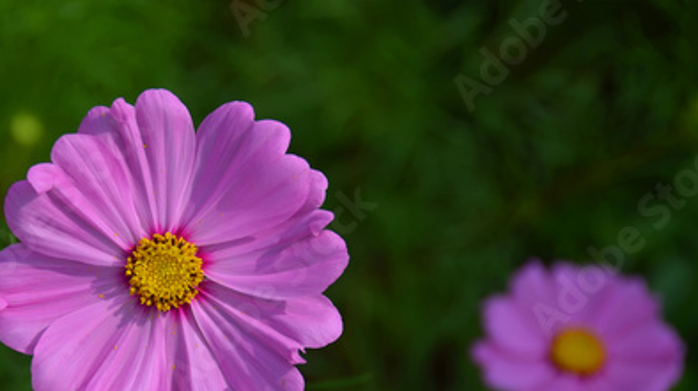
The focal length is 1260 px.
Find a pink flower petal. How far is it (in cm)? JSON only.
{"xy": [243, 177], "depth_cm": 25.0}
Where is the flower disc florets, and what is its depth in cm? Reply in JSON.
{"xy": [165, 271], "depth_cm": 25.5}
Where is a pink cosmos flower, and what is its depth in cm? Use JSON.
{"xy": [170, 271], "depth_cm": 25.6}
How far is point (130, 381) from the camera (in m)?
0.25
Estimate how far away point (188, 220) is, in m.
0.26
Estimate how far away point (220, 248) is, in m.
0.26
